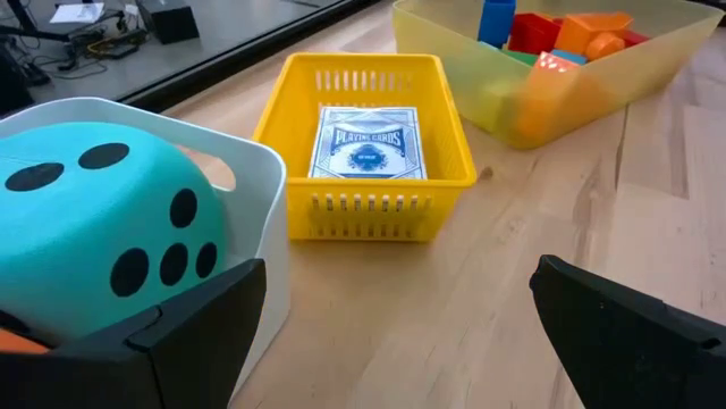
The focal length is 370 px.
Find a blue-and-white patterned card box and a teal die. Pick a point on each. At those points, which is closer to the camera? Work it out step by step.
Blue-and-white patterned card box: pixel (366, 147), depth ≈ 21.8 cm
Teal die: pixel (111, 215), depth ≈ 12.0 cm
Comparison: 12.0 < 21.8
Closer to the camera: teal die
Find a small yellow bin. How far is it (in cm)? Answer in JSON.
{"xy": [342, 209], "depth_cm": 18.6}
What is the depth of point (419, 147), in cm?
21.9
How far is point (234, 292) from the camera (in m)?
0.086
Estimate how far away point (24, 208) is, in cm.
11.6
